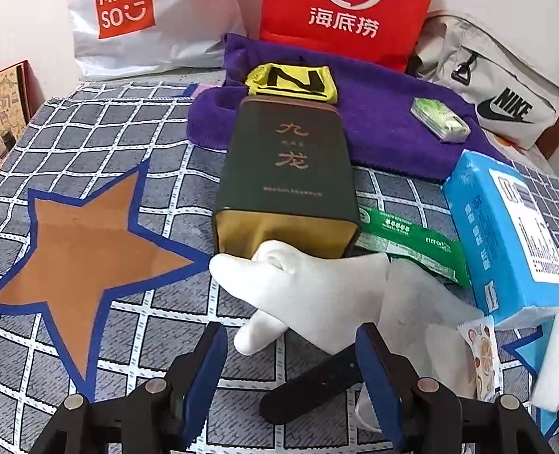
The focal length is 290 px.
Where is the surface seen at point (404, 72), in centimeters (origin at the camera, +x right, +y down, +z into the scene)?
(18.9, -24.6, 38.0)

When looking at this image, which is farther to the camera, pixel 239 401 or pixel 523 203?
pixel 523 203

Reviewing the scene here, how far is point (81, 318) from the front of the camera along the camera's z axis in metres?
0.151

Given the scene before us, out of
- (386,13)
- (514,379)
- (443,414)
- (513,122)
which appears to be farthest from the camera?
(513,122)

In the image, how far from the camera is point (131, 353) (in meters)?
0.144

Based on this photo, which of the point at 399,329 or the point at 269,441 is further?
the point at 399,329

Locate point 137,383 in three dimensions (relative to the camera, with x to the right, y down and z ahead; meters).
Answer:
(-0.082, 0.086, 0.134)

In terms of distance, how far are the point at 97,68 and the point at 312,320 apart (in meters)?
0.431

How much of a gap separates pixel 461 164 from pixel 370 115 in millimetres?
137

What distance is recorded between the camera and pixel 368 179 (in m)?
0.259

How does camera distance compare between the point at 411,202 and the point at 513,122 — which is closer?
the point at 411,202

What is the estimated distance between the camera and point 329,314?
0.149 meters

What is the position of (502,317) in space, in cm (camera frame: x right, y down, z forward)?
(16.3, 6.2, 16.0)

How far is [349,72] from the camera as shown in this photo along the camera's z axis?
370 mm

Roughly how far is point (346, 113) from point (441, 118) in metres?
0.130

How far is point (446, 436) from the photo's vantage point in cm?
4.7

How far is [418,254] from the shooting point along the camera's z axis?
20.5 centimetres

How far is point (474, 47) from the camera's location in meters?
0.316

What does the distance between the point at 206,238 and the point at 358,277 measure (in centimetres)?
10.4

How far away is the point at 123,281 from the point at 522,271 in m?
0.276

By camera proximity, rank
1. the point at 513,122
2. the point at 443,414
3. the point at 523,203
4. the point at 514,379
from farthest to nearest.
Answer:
the point at 513,122 → the point at 523,203 → the point at 514,379 → the point at 443,414

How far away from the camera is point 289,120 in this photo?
0.193 m

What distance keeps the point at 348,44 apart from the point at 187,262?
1.205ft
